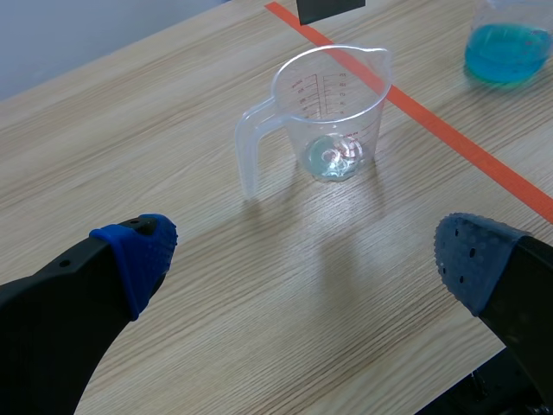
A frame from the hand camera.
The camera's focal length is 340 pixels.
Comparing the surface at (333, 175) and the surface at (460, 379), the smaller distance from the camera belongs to the surface at (460, 379).
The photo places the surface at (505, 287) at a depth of 77 mm.
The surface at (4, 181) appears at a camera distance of 396 mm.
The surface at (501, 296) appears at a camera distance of 79 mm.
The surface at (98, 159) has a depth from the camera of 390 mm.
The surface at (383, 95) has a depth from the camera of 242 mm.
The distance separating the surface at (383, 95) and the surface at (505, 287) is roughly 195 mm.
